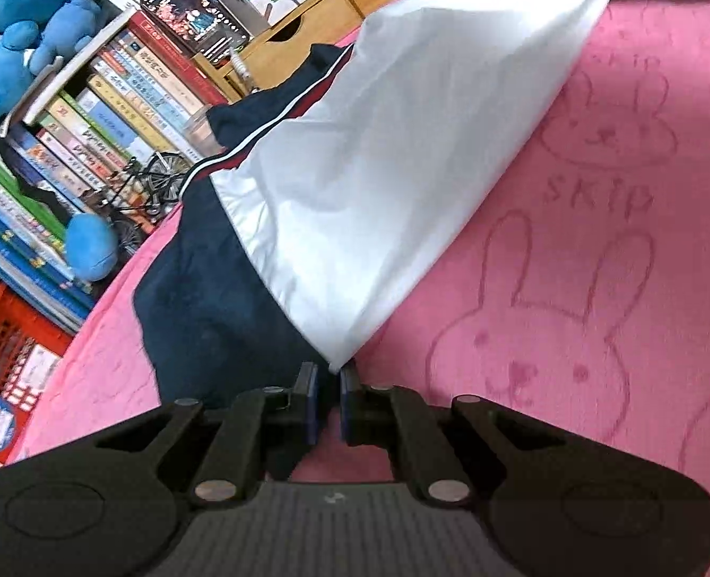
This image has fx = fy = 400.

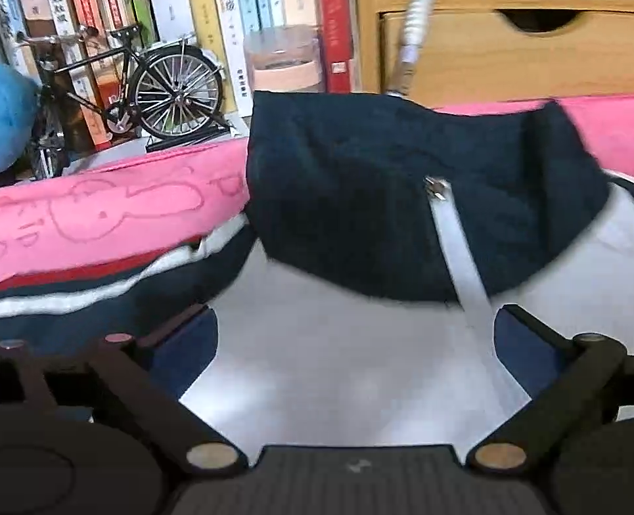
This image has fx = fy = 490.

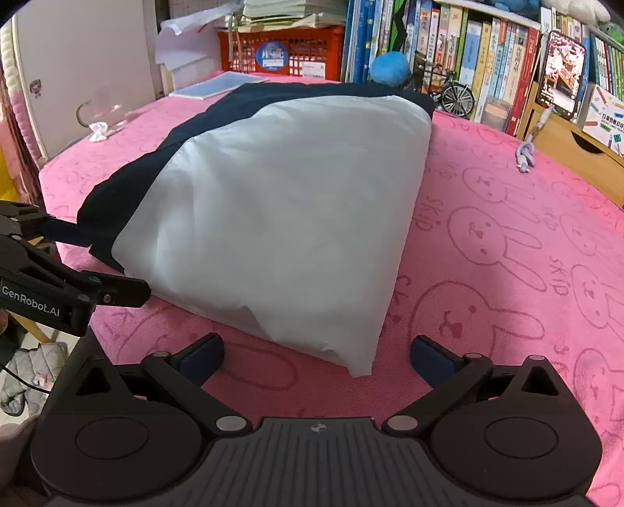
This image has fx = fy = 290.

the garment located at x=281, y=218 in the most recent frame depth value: 6.5 inches.
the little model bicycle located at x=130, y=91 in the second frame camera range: 12.3 inches.
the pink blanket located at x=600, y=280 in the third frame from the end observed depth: 5.1 inches.
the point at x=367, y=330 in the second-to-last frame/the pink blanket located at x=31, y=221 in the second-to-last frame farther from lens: The pink blanket located at x=31, y=221 in the second-to-last frame.
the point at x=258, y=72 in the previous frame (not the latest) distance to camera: 11.5 inches.
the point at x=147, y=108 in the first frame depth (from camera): 16.6 inches.
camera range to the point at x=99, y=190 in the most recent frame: 6.9 inches.
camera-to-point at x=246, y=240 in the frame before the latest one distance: 9.3 inches.
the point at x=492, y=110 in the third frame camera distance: 15.2 inches.
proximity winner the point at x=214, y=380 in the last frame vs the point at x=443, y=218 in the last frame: The point at x=214, y=380 in the last frame.
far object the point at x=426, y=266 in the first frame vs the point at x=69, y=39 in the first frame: The point at x=69, y=39 in the first frame.
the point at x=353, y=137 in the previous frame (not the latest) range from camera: 9.4 inches.
